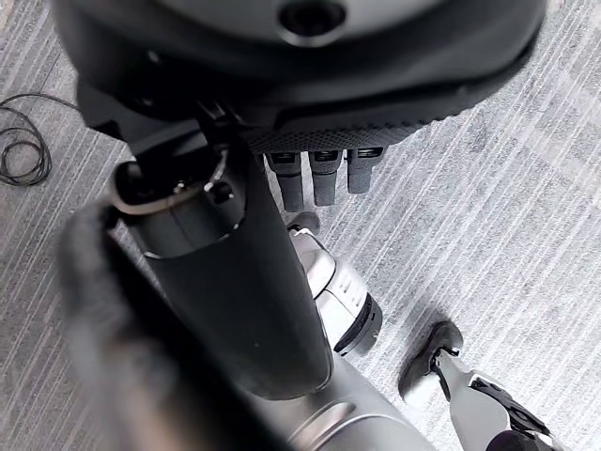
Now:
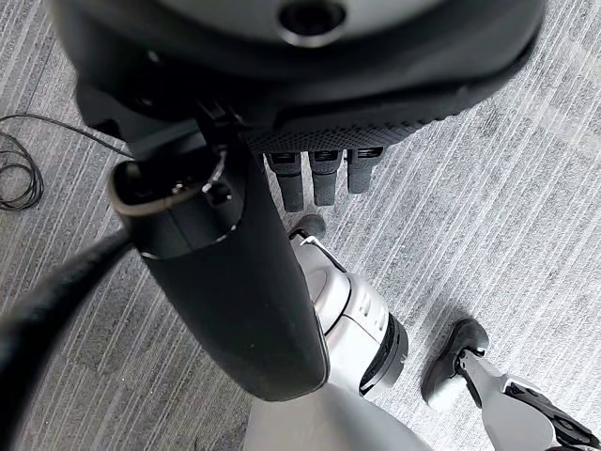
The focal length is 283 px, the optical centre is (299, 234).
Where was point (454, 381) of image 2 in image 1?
[429, 378]
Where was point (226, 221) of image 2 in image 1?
on the gripper
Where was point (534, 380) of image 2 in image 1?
[504, 383]
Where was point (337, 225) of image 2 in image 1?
[331, 224]
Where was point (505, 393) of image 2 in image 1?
[471, 386]
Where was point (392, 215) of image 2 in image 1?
[383, 219]
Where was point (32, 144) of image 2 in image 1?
[43, 123]
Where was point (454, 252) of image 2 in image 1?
[438, 257]
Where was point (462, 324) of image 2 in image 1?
[440, 325]
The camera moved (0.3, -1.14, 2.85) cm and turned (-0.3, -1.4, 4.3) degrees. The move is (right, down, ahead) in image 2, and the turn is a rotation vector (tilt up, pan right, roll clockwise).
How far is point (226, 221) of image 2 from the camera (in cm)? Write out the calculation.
Match in image 1: it moves with the camera, so can't triangulate
Depth ≈ 6.3 cm
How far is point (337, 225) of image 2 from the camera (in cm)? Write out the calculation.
Match in image 1: (331, 224)
Lens distortion: small
With the camera's turn undone = (331, 224) rotated by (0.3, 1.4, -4.3) degrees = (337, 220)
Shift in y = 220 - 225 = -5 px, too small to triangulate
Depth ≈ 52.3 cm
